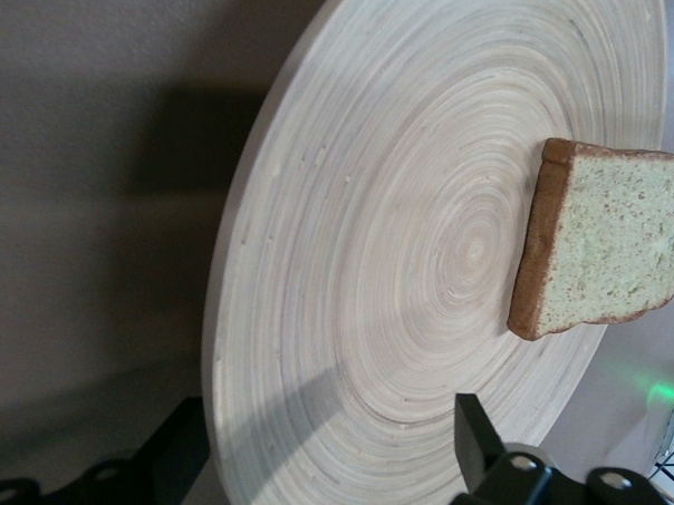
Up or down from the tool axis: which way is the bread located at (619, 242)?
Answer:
up
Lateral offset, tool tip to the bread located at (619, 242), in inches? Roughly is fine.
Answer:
right: 6 inches
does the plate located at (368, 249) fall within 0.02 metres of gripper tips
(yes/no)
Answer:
no
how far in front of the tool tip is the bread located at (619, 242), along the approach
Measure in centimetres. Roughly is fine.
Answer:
10 centimetres
